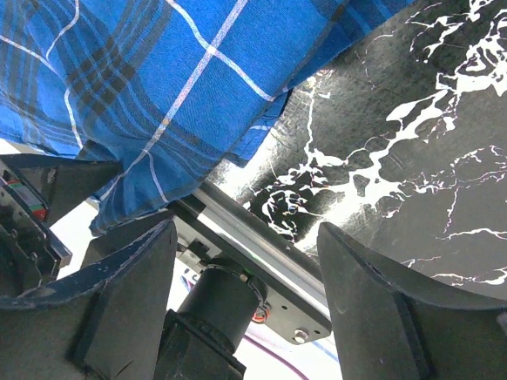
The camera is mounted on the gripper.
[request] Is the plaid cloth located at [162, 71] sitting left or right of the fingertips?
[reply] Left.
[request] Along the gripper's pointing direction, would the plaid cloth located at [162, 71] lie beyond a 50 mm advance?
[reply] Yes
